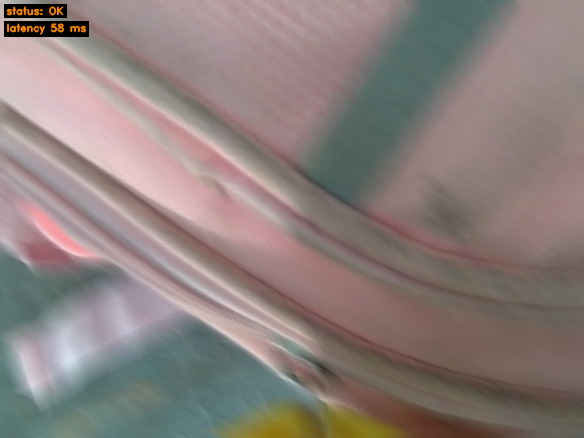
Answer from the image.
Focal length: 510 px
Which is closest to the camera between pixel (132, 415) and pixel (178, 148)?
pixel (178, 148)
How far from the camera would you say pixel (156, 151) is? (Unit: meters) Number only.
0.086
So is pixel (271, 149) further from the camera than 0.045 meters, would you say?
yes
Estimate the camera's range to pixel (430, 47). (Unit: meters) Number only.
0.071
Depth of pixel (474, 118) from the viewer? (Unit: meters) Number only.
0.071
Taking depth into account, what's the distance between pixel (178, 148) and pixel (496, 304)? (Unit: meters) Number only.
0.055
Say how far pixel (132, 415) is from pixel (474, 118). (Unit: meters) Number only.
0.164
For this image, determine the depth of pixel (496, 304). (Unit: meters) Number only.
0.073
